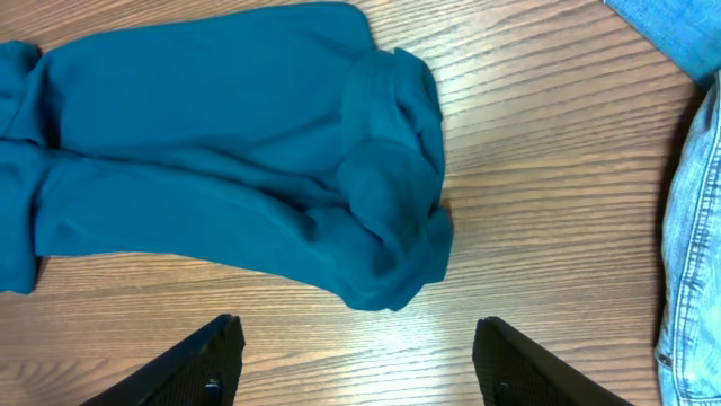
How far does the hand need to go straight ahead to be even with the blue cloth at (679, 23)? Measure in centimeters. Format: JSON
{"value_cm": 21.7}
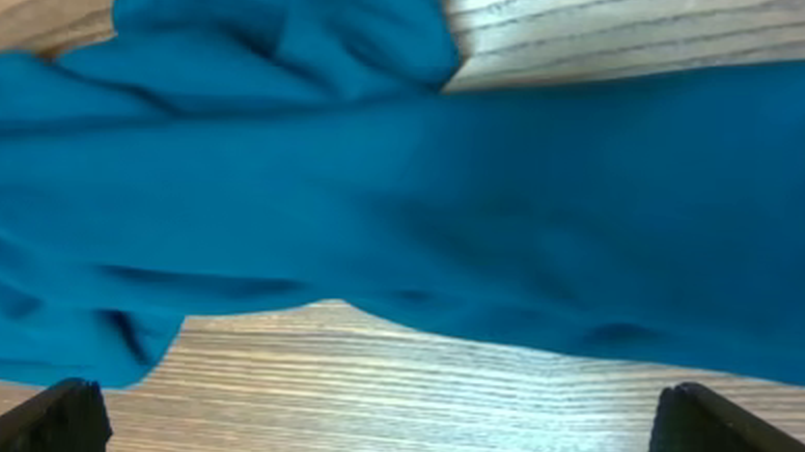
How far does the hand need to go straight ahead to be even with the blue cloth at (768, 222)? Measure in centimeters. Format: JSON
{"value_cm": 16.0}
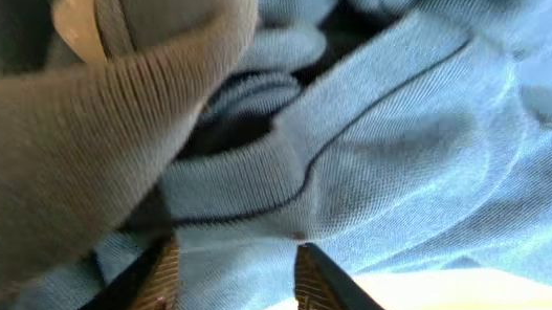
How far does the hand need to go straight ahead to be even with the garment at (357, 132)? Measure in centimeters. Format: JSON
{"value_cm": 3.4}
